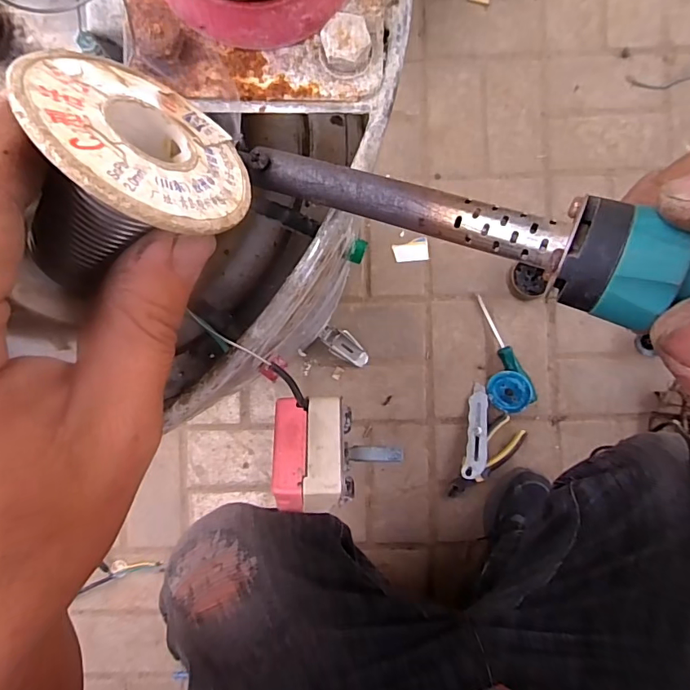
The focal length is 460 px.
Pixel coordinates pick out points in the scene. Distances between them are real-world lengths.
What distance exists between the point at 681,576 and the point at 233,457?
588 millimetres

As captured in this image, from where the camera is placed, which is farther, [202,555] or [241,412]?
[241,412]

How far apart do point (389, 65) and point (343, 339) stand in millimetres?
576

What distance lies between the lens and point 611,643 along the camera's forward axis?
36.7 centimetres

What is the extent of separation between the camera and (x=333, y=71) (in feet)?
0.485

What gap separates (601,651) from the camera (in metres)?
0.371

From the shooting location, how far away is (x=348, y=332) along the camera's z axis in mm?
722

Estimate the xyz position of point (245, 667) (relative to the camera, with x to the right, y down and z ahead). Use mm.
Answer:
(-72, 233, 328)

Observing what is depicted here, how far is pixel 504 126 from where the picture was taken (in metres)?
0.735

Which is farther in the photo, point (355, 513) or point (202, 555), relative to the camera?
point (355, 513)

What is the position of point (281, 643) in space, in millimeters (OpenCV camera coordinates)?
(-46, 218, 333)

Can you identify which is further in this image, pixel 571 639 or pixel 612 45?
pixel 612 45

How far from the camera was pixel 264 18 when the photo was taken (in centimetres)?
14.0

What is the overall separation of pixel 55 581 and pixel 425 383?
65.8 cm

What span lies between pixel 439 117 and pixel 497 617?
69.2 cm

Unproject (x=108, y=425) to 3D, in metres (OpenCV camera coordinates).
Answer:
(-0.055, 0.019, 0.106)

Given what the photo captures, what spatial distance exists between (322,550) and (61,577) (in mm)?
305

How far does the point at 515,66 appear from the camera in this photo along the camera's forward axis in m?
0.732

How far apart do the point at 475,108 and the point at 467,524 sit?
0.664 meters

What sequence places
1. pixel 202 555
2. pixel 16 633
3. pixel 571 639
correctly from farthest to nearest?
pixel 571 639
pixel 202 555
pixel 16 633

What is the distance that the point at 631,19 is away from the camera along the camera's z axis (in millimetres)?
722

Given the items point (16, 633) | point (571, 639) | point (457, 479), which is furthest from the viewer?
point (457, 479)

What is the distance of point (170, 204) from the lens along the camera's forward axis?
0.335 ft
